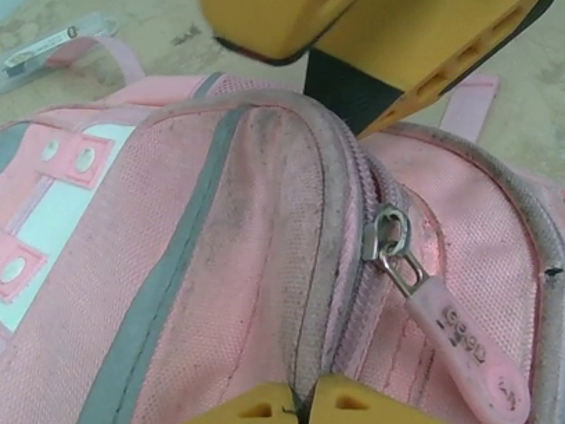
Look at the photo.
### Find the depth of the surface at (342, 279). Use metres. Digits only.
0.097

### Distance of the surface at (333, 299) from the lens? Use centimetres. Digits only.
9.6

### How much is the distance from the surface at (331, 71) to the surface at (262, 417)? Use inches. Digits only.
3.5

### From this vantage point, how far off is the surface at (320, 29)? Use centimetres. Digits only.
7.7

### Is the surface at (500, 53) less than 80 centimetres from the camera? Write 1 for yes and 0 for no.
1

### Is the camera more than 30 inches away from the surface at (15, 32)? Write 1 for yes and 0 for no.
0

